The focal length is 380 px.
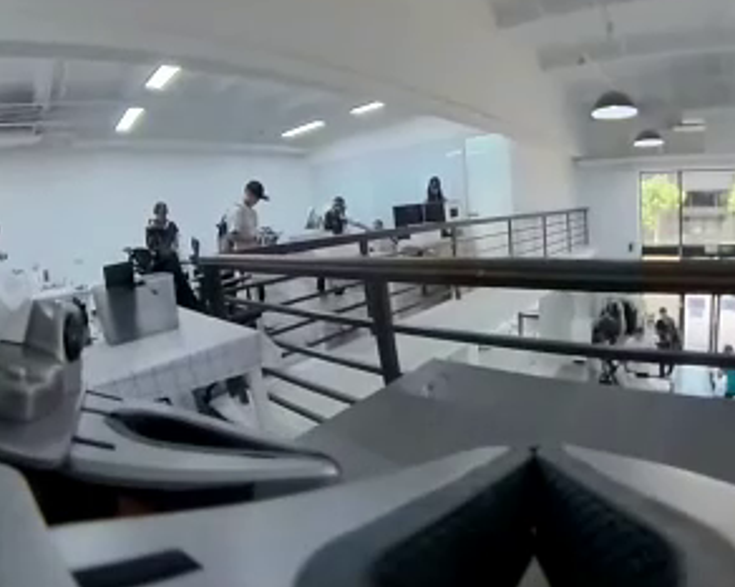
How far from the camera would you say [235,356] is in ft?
5.063

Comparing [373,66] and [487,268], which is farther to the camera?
[373,66]

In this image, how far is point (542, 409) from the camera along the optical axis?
2.280ft

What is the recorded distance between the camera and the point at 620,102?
292.6 centimetres

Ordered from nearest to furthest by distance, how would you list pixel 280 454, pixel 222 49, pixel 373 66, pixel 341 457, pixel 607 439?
pixel 280 454 < pixel 607 439 < pixel 341 457 < pixel 222 49 < pixel 373 66

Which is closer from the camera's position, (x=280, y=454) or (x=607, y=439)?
(x=280, y=454)

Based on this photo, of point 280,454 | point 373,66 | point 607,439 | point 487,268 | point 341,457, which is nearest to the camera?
point 280,454

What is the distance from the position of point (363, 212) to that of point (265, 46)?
395.1 cm

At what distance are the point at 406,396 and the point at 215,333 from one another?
1047 millimetres

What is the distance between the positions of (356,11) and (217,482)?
3.489 m

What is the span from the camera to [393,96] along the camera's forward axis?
10.527 ft

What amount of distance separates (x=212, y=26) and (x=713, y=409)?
114.77 inches

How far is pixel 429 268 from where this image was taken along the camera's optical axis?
1.106 m

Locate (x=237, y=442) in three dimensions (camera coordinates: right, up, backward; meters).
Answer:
(-0.059, -0.063, -0.174)

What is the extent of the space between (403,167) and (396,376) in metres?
4.917

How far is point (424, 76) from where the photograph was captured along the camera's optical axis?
332.1 centimetres

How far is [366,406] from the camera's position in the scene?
34.11 inches

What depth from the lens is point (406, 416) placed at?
79.3 cm

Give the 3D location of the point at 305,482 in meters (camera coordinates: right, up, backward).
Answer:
(-0.026, -0.068, -0.144)

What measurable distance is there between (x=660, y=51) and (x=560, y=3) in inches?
61.91

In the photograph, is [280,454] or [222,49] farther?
[222,49]

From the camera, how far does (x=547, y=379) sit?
811 mm

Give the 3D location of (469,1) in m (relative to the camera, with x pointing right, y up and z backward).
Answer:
(0.849, 3.241, -3.483)
